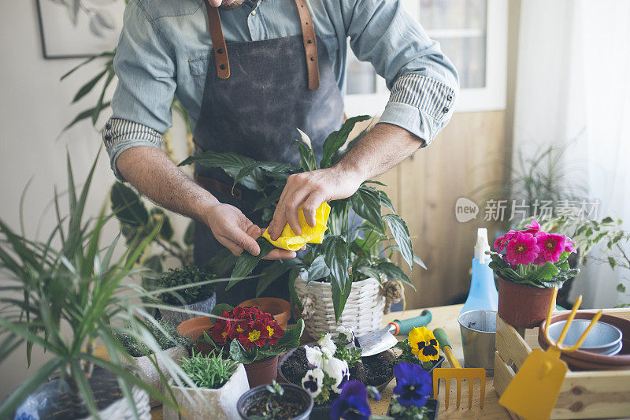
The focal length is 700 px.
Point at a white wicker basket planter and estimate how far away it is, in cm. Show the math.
Position in the image: (353, 311)
Edges: (300, 299), (383, 308)
Size in the image = √((383 - 300)² + (308 - 299)²) = 83 px
Physical size ≈ 17.6 cm
Distance = focal length × physical size / size in the image = 700 × 17.6 / 83 = 148.4 cm
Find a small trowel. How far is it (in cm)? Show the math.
Position in the image: (389, 334)
Edges: (361, 348), (430, 314)
Size in the image = √((430 - 361)² + (348 - 314)²) = 77 px
Physical size ≈ 15.5 cm
Distance = focal length × physical size / size in the image = 700 × 15.5 / 77 = 140.9 cm
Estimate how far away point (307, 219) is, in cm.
133.8
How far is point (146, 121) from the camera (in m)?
1.674
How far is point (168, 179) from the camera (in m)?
1.600
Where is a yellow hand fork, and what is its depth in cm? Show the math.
Position in the image: (456, 373)
Edges: (433, 330), (480, 407)
Size in the image = √((480 - 433)² + (407 - 330)²) = 90 px
Physical size ≈ 16.3 cm
Distance = focal length × physical size / size in the image = 700 × 16.3 / 90 = 126.8 cm
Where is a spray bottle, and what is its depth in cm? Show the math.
Position in the image: (481, 278)
Edges: (481, 308), (483, 228)
Size in the image = √((483 - 481)² + (308 - 228)²) = 80 px
Physical size ≈ 16.9 cm
Distance = focal length × physical size / size in the image = 700 × 16.9 / 80 = 147.9 cm
